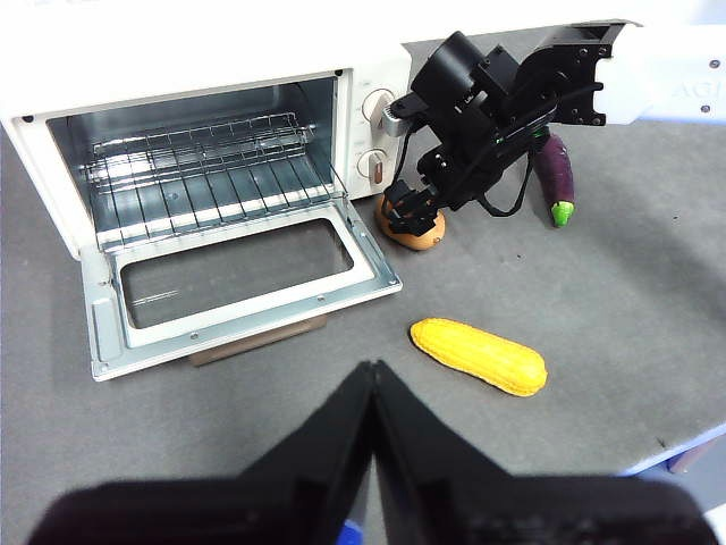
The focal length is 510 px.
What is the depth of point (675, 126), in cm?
83.0
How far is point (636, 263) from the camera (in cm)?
63.4
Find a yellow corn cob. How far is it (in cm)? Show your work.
Position in the image: (511, 366)
Endpoints: (410, 327), (544, 380)
Span in the image = sqrt((544 - 410)**2 + (380 - 327)**2) = 144 px
Real span ~ 13.5 cm
Distance = focal length * real span / span in the image = 510 * 13.5 / 144 = 47.8 cm
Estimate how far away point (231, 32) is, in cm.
48.6
